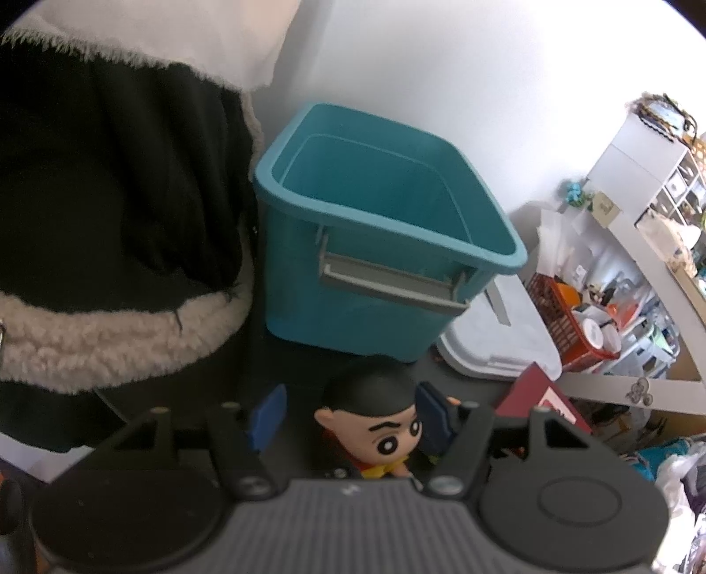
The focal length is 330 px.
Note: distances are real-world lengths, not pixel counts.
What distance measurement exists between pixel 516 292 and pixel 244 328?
38.2 cm

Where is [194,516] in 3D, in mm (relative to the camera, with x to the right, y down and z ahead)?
(-29, 38, 49)

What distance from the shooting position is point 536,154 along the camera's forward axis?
18.49 inches

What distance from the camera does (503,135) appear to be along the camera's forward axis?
45.0 centimetres

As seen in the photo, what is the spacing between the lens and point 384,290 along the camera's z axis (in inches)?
8.37

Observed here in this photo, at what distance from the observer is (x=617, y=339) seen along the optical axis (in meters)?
0.415

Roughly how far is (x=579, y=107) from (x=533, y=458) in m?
0.631

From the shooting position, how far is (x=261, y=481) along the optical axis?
2.41 inches

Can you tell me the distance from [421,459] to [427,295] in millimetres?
134

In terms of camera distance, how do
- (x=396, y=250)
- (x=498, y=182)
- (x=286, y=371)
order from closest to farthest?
(x=396, y=250)
(x=286, y=371)
(x=498, y=182)

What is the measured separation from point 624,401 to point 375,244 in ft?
1.478

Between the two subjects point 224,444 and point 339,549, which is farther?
point 224,444

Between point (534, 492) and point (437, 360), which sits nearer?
point (534, 492)

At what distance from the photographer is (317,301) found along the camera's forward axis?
0.261m

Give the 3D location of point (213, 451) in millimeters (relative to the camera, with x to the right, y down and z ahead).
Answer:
(-33, 34, 72)

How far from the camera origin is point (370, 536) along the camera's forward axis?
0.047 metres

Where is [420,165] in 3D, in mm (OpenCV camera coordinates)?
(100, -205, 411)

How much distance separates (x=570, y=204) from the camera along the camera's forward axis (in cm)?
50.3

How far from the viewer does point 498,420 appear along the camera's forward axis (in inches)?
3.49

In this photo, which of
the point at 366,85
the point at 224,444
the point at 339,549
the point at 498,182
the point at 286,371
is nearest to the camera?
the point at 339,549

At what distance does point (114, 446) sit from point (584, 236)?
726 millimetres

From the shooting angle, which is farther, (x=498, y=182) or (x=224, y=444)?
(x=498, y=182)

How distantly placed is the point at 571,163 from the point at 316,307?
1.882ft
